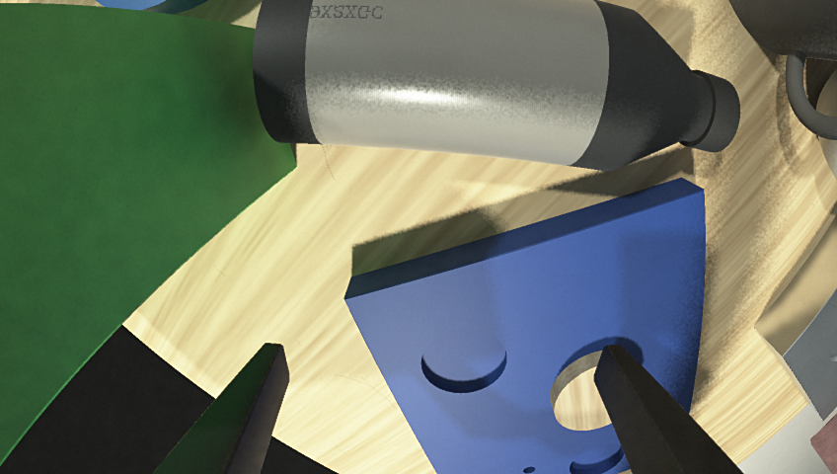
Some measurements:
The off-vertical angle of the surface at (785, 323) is 0 deg.
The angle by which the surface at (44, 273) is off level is 90 deg.
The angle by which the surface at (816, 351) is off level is 0 deg.
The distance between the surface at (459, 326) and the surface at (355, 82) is 11.3 cm.
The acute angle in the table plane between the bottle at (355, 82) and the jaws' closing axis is 3 deg.
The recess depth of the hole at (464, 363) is 0.5 cm.
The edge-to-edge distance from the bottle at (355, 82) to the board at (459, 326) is 2.2 cm.
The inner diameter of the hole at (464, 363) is 4.0 cm.
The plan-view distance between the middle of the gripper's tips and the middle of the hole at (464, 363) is 4.4 cm.
